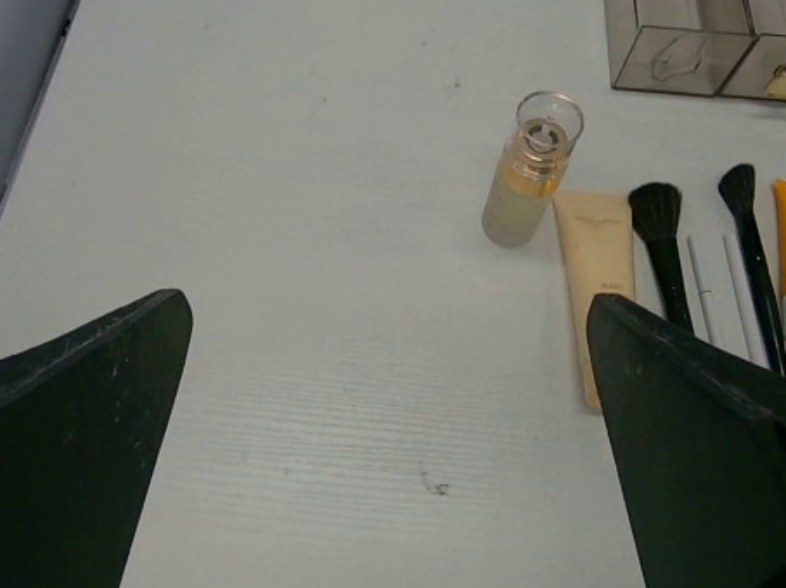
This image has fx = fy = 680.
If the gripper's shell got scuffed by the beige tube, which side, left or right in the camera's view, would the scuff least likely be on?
Left.
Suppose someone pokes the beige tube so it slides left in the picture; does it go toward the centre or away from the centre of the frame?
Toward the centre.
